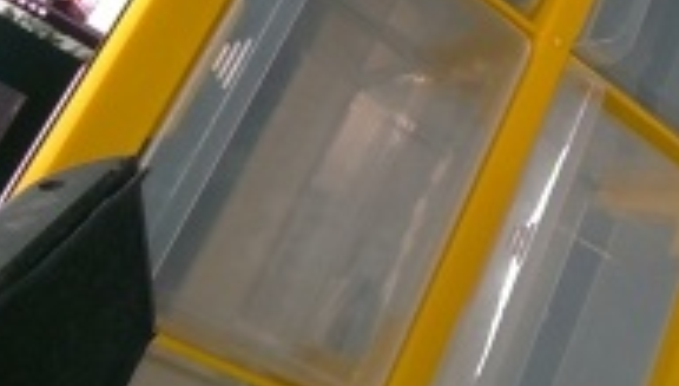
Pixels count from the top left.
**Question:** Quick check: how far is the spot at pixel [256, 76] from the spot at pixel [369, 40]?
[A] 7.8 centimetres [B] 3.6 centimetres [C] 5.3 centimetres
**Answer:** B

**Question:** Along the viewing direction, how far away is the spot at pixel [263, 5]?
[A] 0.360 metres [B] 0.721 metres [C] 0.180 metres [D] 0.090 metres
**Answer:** C

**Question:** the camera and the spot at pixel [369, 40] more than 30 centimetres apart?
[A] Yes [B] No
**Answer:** B

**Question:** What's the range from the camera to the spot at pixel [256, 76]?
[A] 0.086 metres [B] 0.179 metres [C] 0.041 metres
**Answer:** B

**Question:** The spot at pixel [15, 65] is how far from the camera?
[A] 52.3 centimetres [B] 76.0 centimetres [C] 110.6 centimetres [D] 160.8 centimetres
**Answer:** D

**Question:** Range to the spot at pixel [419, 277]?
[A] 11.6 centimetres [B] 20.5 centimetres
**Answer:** B

